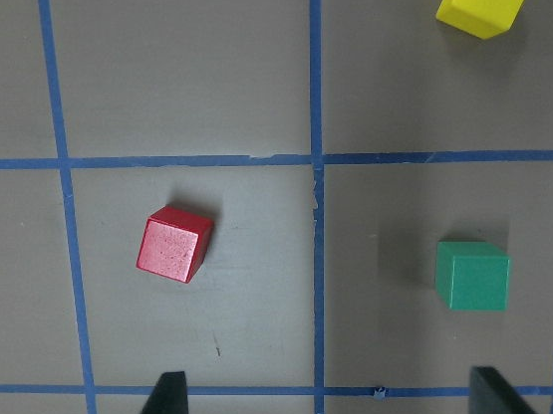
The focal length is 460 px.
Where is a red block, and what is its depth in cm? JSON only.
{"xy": [176, 237], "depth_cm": 39.7}
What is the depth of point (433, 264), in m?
0.442
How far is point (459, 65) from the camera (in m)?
0.405
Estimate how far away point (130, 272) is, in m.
0.457
